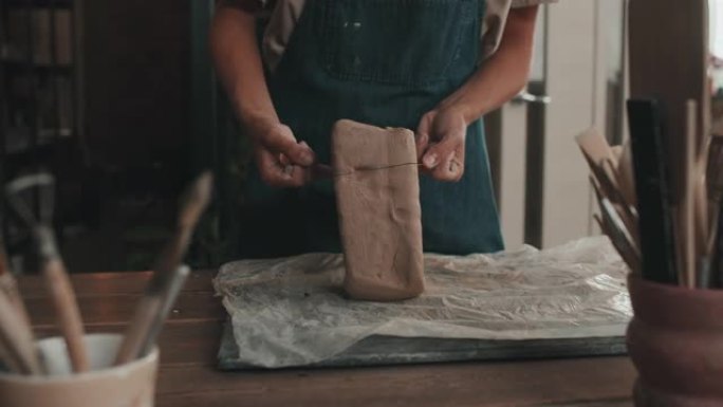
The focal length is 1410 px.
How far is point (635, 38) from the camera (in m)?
1.34
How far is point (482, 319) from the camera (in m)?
1.68
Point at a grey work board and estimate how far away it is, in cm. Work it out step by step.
Pixel: (443, 351)
Endpoints: (218, 354), (624, 348)
Size in the image = √((624 - 218)² + (354 - 348)²) = 406 px
Actual size ≈ 45.5 cm
Depth = focal length · actual size / size in the image = 1410 · 45.5 / 406 = 158.0 cm
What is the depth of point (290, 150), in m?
1.92
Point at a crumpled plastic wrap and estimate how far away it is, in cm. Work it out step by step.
Pixel: (446, 307)
Endpoints: (230, 313), (624, 288)
Size in the image = √((624 - 230)² + (313 - 288)²) = 395 px
Actual size ≈ 49.1 cm
Depth = focal length · actual size / size in the image = 1410 · 49.1 / 395 = 175.3 cm
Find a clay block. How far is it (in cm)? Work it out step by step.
Pixel: (378, 211)
Endpoints: (366, 125), (389, 300)
Size in the image = √((389 - 366)² + (300 - 125)²) = 177 px
Actual size ≈ 22.7 cm
Depth = focal length · actual size / size in the image = 1410 · 22.7 / 177 = 180.8 cm
